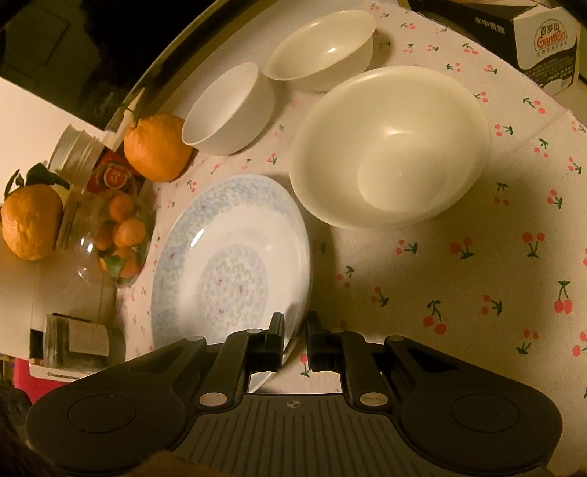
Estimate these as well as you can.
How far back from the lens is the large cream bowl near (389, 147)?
16.9 centimeters, roughly.
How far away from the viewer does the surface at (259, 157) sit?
The depth is 24.4 centimeters.
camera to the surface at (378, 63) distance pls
About 19.5 centimeters from the camera.
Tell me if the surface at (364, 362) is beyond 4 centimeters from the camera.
Yes.
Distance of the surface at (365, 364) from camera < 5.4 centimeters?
No.
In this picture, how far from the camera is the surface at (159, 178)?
About 31.8 centimeters.
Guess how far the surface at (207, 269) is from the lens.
The depth is 21.0 centimeters.
